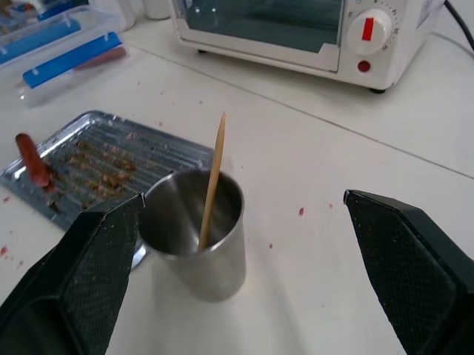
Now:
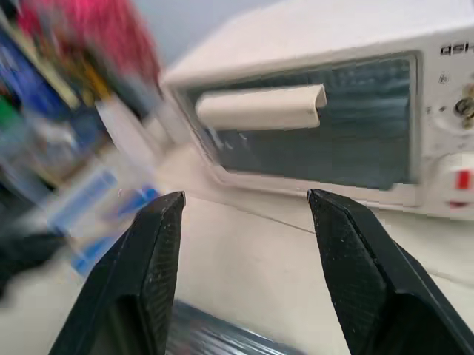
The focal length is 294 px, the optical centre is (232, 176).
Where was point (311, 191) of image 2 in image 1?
on the gripper
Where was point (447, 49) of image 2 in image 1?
out of view
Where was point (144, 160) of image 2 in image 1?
[113, 17]
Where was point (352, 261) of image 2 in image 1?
on the gripper
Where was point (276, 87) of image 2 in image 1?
out of view
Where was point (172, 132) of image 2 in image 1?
out of view
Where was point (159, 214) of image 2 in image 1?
on the gripper
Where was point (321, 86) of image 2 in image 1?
out of view
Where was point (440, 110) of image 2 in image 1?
out of view
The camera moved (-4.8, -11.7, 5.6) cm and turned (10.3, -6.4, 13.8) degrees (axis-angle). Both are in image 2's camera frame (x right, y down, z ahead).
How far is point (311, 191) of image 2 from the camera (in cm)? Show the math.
Match in image 1: it moves with the camera, so can't triangulate
Depth ≈ 10.3 cm
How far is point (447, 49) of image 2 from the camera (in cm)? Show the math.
Match in image 1: out of view, so can't triangulate
Depth ≈ 17.8 cm
